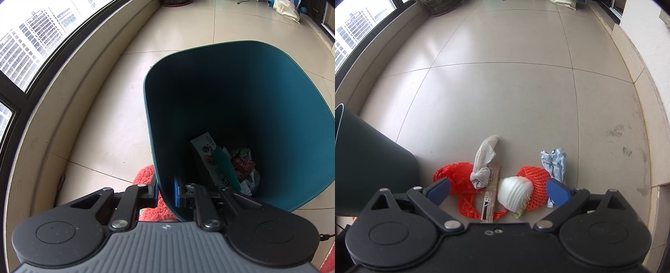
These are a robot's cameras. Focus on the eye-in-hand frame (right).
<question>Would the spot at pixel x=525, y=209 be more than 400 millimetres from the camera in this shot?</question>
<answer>No</answer>
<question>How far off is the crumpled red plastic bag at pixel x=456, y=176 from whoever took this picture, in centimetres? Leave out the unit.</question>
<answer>31.8</answer>
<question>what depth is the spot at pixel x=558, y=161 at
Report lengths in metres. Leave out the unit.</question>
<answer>0.272</answer>
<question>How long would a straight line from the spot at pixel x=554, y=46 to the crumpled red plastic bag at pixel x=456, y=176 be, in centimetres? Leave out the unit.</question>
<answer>54.3</answer>
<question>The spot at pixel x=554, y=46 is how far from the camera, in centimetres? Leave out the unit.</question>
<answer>47.7</answer>
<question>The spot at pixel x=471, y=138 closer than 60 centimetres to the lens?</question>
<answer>Yes</answer>
